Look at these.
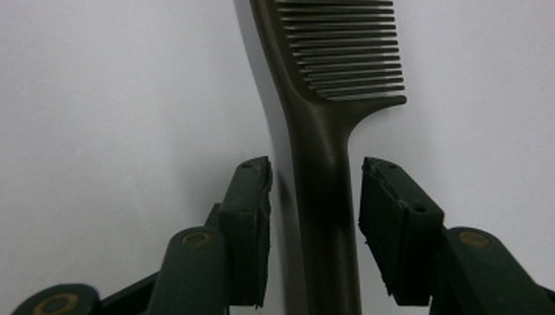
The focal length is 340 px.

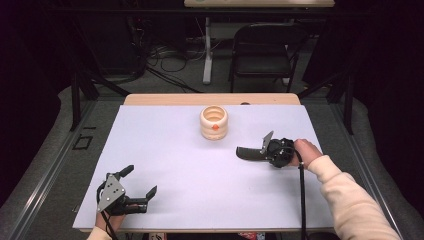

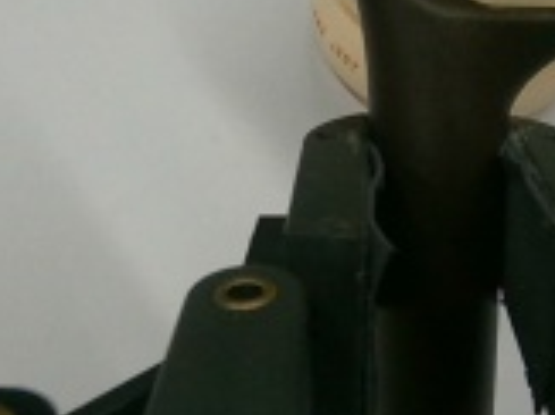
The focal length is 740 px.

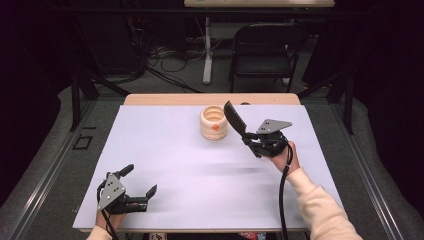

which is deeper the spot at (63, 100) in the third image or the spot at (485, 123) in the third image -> Farther: the spot at (63, 100) in the third image
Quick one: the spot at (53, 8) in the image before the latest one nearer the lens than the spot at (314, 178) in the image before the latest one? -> No
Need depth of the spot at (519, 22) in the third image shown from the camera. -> Somewhere near 3.2 inches.
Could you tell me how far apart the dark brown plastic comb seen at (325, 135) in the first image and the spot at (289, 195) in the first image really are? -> Around 1.4 inches.
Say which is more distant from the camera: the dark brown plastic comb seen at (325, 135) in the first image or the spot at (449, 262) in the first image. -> The dark brown plastic comb seen at (325, 135) in the first image sits farther back.
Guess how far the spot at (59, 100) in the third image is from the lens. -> The depth is 10.3 inches.
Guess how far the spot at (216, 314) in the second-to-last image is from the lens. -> Depth: 2.7 inches.
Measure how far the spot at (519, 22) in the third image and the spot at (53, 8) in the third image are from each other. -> Best guess: 9.4 inches.
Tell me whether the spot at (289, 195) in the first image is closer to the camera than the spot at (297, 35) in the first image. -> No
